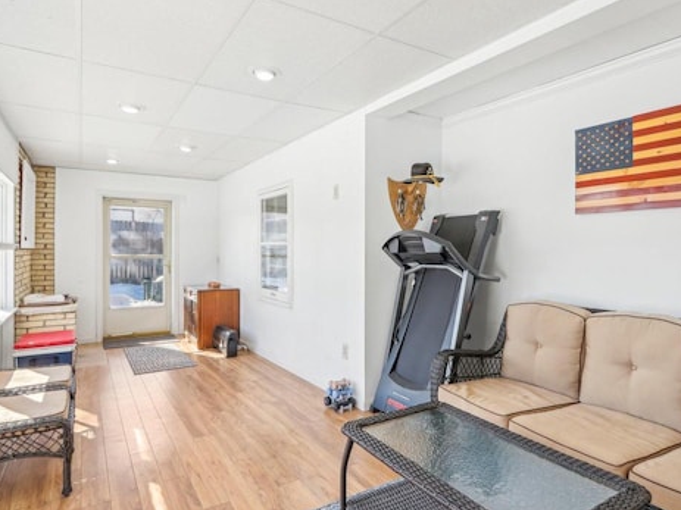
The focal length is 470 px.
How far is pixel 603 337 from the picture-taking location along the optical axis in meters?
2.39

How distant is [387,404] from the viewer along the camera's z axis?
3391 millimetres

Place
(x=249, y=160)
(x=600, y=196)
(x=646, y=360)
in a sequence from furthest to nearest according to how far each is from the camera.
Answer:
(x=249, y=160) > (x=600, y=196) > (x=646, y=360)

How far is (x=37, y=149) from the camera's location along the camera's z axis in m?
5.23

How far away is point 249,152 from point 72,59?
8.14ft

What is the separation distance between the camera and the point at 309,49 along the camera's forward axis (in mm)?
2501

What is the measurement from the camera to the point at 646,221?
94.6 inches

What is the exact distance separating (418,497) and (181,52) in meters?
2.58

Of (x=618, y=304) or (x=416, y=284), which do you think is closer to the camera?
(x=618, y=304)

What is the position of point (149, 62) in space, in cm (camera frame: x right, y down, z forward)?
(-107, -109, 274)

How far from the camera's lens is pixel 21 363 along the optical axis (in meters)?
4.61

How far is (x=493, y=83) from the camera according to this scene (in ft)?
9.49

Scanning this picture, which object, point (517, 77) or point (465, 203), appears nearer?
point (517, 77)

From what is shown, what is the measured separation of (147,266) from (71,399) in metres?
4.20

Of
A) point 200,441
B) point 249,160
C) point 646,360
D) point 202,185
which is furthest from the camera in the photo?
point 202,185

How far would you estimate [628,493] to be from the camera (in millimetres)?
1468

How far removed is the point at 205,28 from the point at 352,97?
1242 millimetres

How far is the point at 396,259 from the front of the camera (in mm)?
3393

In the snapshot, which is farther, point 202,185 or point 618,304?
point 202,185

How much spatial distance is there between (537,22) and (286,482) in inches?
106

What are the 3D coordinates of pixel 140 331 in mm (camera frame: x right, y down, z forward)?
(-2790, 1072, 7021)

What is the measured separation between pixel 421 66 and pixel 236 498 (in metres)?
2.58

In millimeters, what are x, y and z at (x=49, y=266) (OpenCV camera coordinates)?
(-3631, 135, 6351)
